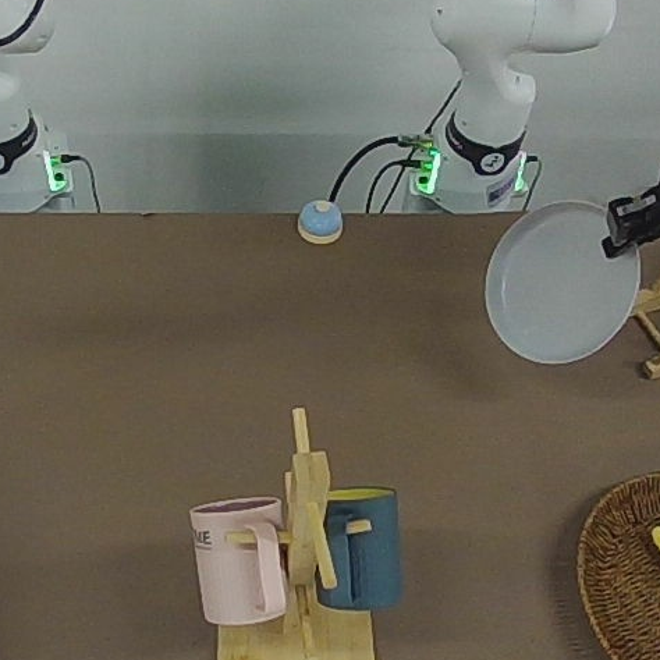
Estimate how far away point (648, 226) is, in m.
0.865
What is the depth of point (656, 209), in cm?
82.8
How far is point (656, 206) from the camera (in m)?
0.827
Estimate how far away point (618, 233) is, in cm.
86.2
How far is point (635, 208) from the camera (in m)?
0.839
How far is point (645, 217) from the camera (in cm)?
84.6
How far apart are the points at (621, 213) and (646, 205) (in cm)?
2.4
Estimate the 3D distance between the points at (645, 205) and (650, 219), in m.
0.019
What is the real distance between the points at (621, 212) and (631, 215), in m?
0.010
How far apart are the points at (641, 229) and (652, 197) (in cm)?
5.3
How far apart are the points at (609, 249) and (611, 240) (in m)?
0.011
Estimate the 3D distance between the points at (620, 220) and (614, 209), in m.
0.012
